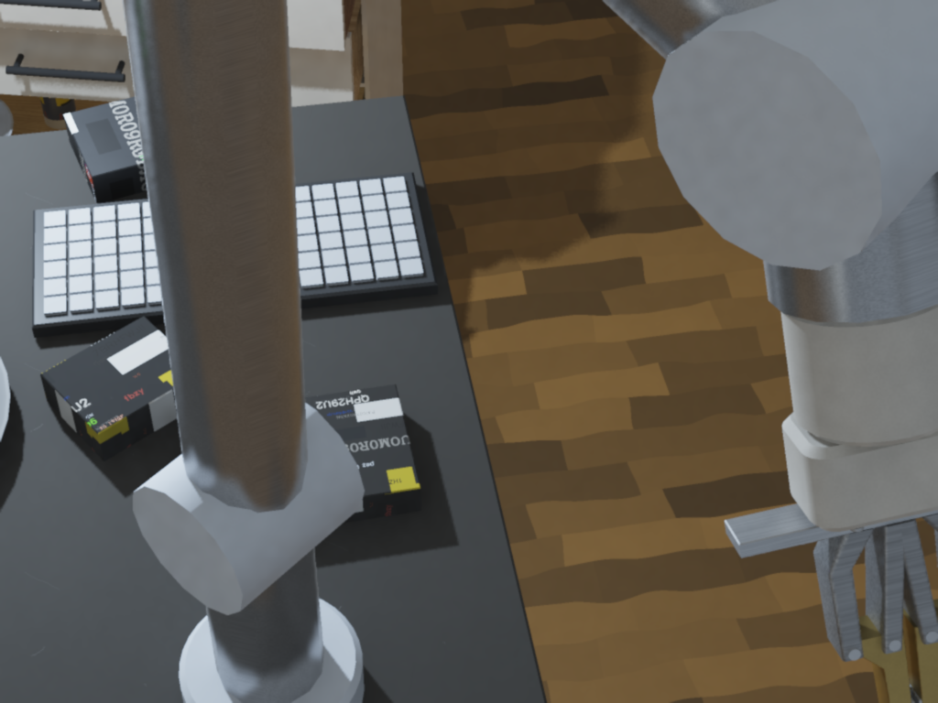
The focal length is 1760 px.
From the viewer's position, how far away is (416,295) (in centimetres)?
132.7

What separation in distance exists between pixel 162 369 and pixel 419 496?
21.0 cm

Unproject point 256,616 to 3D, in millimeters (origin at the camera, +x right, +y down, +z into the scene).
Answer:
(-118, 147, 976)

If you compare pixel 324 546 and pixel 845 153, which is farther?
pixel 324 546

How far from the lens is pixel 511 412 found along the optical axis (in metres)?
2.47

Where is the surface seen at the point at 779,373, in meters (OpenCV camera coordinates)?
(0.446, 0.032, 2.528)

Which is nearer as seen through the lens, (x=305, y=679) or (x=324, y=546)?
(x=305, y=679)

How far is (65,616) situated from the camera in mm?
1130

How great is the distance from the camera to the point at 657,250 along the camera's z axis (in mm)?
2702

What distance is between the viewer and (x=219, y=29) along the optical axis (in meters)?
0.67

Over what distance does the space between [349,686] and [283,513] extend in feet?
0.60

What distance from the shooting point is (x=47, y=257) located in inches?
52.44

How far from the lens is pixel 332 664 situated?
3.496ft

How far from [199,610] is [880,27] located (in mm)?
728

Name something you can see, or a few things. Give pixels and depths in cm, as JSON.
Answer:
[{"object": "box", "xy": [108, 148], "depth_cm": 140.0}]

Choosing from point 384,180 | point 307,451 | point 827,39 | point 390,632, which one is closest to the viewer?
point 827,39

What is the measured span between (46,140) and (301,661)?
610mm

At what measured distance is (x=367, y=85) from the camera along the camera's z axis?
2303 millimetres
